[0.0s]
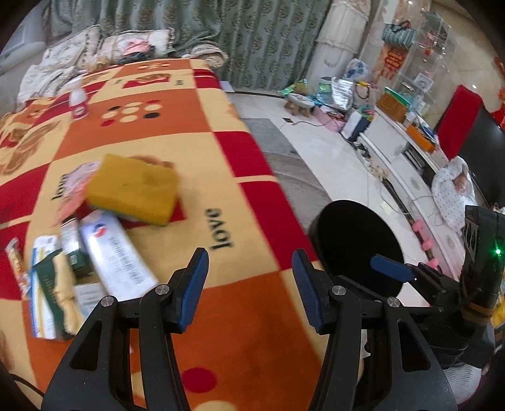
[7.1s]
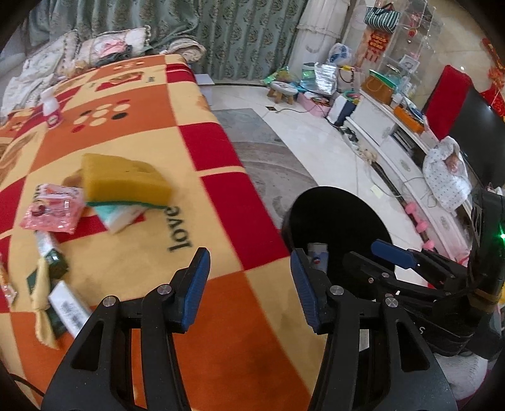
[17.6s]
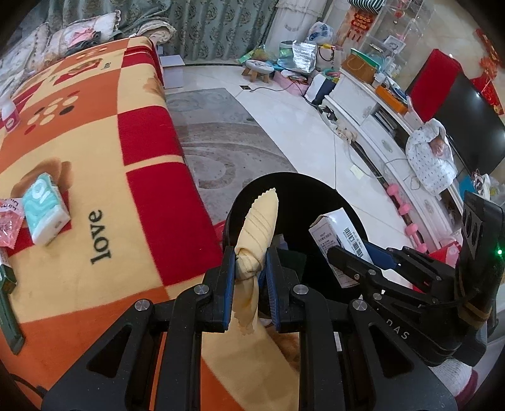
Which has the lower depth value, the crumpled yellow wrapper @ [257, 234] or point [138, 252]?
The crumpled yellow wrapper @ [257, 234] is nearer the lens.

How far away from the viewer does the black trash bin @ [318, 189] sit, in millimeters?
Roughly 280 millimeters.

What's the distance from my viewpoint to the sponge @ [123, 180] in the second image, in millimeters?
The sponge @ [123, 180] in the second image sits about 145 millimeters away.

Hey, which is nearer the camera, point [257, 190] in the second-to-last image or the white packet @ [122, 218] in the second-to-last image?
The white packet @ [122, 218] in the second-to-last image is in front.

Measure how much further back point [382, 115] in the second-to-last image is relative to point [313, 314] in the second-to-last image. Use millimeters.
1064 millimeters behind.

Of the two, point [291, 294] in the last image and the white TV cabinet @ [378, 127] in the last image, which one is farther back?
The white TV cabinet @ [378, 127] in the last image, it's more distant.

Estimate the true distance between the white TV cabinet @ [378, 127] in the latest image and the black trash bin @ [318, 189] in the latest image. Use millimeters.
I'd say 1314 millimeters.

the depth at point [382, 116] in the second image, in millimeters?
It's about 1143 millimeters away.

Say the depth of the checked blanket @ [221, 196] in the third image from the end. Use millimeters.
That's 250 millimeters.

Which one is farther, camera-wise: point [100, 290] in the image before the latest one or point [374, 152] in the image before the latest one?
Point [374, 152] in the image before the latest one is further away.

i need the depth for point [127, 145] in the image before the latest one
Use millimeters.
258 millimeters, roughly.

